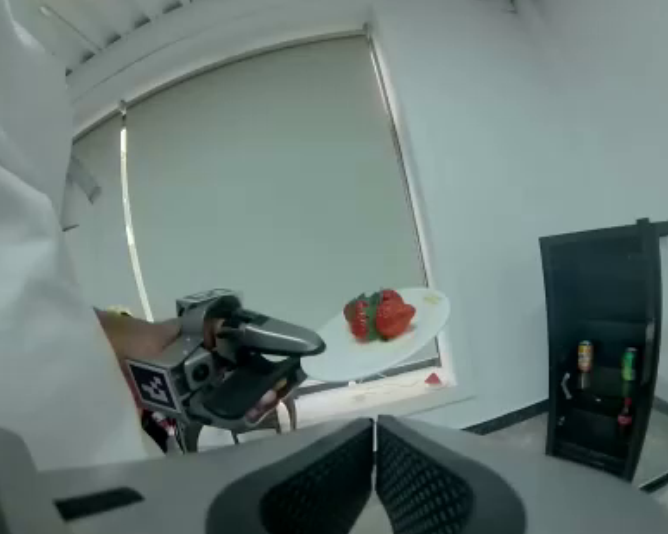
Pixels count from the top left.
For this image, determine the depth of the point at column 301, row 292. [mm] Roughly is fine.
1451 mm
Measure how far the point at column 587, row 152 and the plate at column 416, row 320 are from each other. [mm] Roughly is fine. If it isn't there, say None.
1725 mm
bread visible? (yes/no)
No
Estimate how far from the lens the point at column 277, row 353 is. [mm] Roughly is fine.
244 mm
